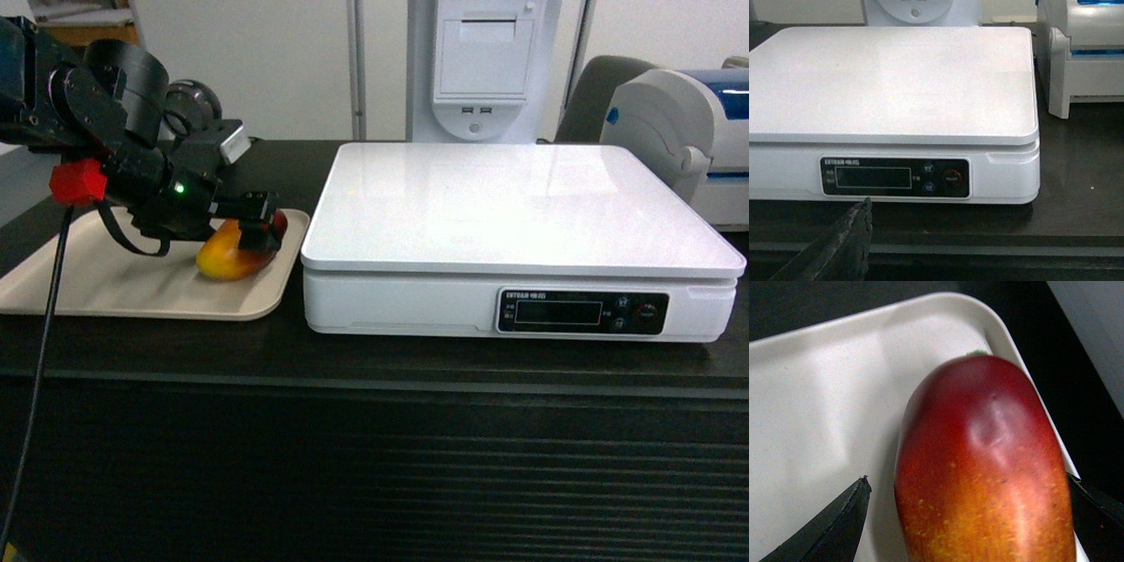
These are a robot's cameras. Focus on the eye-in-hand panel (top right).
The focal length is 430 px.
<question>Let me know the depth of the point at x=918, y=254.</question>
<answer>Approximately 40.6cm.</answer>
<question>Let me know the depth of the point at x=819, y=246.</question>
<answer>Approximately 8.9cm.</answer>
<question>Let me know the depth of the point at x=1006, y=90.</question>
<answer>Approximately 44.4cm.</answer>
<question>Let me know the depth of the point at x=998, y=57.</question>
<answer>Approximately 51.6cm.</answer>
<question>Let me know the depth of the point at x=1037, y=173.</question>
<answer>Approximately 40.4cm.</answer>
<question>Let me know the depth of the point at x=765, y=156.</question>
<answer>Approximately 41.3cm.</answer>
